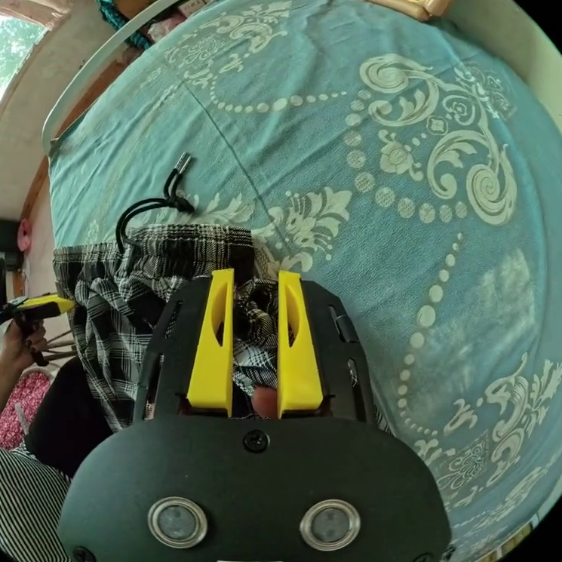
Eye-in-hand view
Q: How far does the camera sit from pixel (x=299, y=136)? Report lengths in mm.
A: 174 millimetres.
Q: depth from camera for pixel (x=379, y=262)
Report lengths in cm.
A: 16.3 centimetres.
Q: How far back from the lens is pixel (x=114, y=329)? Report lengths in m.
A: 0.213 metres.
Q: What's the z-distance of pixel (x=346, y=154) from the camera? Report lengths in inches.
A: 6.5 inches.
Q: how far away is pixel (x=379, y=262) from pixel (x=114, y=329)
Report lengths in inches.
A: 12.0 inches.
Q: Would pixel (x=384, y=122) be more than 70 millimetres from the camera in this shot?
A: Yes.
